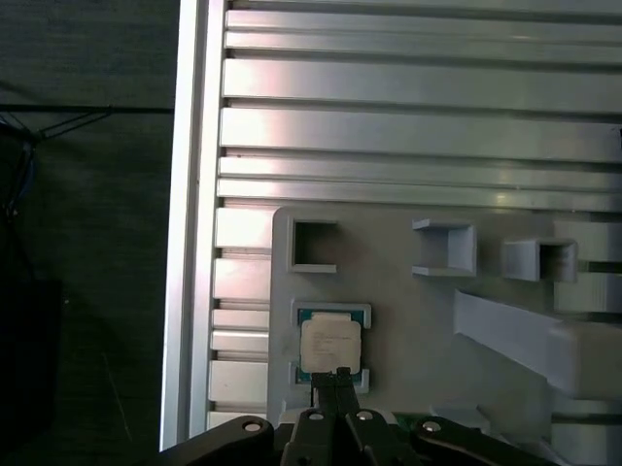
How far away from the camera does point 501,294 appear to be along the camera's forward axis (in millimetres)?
294

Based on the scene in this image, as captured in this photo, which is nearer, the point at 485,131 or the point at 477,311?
the point at 477,311

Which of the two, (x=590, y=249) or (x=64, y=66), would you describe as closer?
(x=590, y=249)

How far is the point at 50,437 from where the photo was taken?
114.9 cm

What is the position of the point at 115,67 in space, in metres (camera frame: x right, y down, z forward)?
(-0.603, -0.528, 1.188)

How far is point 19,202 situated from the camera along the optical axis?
1.18m

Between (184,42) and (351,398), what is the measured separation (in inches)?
11.74

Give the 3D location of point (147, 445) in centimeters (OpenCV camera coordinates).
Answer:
(-48.8, 62.8, 115.1)

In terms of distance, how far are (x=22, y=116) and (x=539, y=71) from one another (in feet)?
4.31

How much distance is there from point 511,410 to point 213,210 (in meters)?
0.28

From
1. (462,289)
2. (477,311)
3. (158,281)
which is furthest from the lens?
(158,281)

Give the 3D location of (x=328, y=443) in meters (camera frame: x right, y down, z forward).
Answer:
(0.005, 0.051, 0.095)

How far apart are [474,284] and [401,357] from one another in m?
0.08

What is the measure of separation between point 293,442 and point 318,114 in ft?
0.85

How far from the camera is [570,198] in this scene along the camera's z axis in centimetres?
30.3

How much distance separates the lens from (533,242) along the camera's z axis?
25.7cm

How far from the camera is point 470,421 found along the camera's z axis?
272mm

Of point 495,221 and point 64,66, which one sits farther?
point 64,66

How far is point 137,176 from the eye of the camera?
3.883 feet

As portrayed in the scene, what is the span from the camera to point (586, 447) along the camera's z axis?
0.30 meters

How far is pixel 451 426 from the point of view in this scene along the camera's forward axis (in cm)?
10.8

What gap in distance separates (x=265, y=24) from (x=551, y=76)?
233 mm

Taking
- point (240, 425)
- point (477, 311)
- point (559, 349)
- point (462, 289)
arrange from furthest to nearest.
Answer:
point (462, 289)
point (477, 311)
point (559, 349)
point (240, 425)
